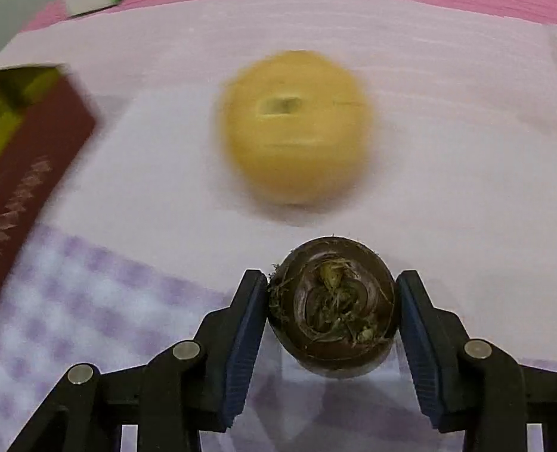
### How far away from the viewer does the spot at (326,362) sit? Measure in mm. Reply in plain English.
Relative to the camera, the spot at (326,362) sits at a depth of 98 mm.

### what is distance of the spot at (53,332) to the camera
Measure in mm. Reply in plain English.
The spot at (53,332) lies at roughly 155 mm from the camera.

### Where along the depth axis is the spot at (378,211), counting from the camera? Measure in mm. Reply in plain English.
From where the picture was taken, the spot at (378,211) is about 150 mm away.

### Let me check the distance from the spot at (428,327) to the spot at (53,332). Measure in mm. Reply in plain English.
The actual distance between the spot at (428,327) and the spot at (53,332) is close to 169 mm.

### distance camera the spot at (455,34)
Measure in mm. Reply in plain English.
The z-distance from the camera to the spot at (455,34) is 199 mm.

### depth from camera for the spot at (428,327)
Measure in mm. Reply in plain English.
The spot at (428,327) is at a depth of 84 mm.

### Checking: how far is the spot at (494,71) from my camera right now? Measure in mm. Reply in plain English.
The spot at (494,71) sits 175 mm from the camera.

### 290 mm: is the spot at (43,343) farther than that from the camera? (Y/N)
N

